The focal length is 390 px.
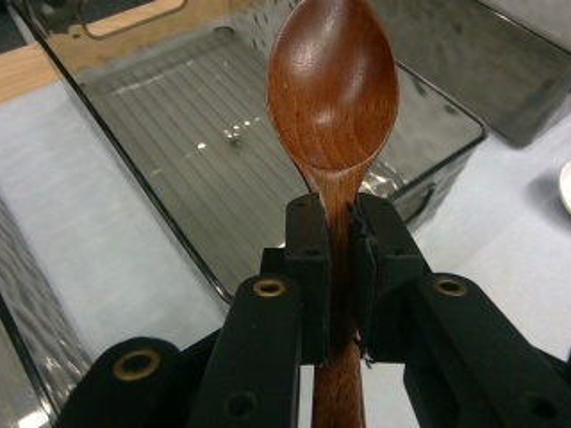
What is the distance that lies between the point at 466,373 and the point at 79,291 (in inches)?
8.88

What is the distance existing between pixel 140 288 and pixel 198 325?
42mm

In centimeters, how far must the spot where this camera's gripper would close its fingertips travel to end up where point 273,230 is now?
13.4

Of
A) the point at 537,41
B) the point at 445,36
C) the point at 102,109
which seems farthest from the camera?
the point at 102,109

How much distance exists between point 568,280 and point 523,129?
111 millimetres

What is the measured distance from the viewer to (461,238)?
0.799 ft

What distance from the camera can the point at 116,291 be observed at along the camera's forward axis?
225mm

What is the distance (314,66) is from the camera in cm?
11.9

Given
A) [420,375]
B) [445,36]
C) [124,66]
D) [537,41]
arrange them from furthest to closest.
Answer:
[124,66] > [445,36] > [537,41] > [420,375]

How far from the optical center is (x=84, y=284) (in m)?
0.227

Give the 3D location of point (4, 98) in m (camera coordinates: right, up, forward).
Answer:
(-0.240, 0.098, 0.337)

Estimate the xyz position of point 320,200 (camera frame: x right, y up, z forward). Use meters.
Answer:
(0.010, 0.004, 0.111)

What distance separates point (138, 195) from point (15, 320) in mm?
129

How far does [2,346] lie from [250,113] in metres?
0.212

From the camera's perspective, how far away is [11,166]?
272 mm

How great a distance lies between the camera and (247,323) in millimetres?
63

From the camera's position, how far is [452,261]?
0.235 meters

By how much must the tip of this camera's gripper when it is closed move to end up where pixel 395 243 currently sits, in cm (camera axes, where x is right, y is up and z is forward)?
(0.9, 0.1, -3.1)

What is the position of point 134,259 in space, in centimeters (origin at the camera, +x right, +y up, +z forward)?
(-9.0, -2.7, 23.6)

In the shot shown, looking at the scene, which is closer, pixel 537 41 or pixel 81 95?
pixel 81 95

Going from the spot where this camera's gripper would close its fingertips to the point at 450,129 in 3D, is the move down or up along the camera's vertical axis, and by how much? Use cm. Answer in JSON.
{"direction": "up", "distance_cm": 5.5}

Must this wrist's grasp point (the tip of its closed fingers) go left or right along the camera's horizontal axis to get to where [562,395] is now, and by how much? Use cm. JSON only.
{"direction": "right", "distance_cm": 2.1}

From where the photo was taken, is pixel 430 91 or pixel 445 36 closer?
pixel 430 91

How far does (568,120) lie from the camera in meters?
0.301

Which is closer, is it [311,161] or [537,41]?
[311,161]

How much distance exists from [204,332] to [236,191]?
0.094 m

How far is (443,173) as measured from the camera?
0.611 ft
